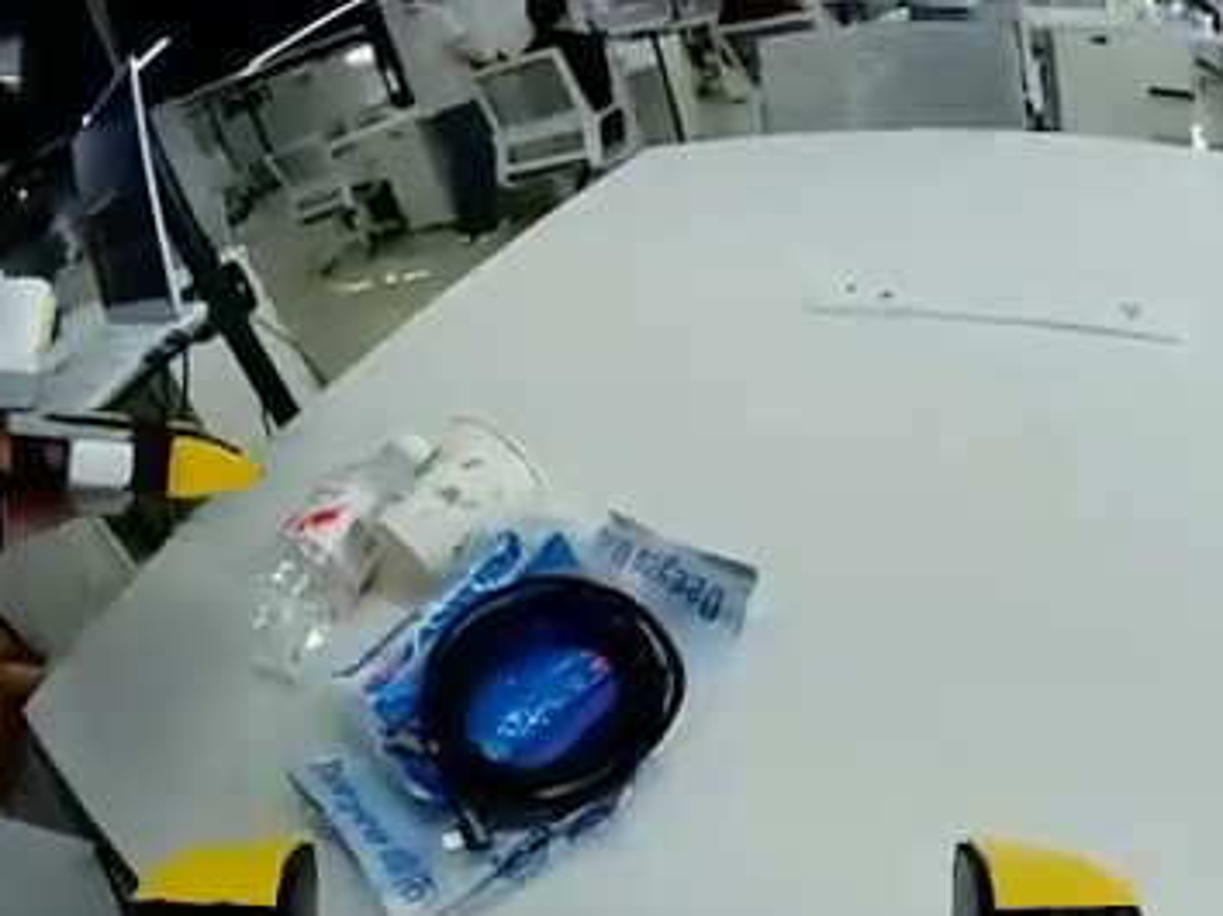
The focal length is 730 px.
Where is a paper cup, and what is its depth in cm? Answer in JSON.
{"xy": [478, 485], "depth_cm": 38.8}
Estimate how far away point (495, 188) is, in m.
3.282
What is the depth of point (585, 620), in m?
0.326
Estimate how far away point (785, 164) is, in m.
0.878
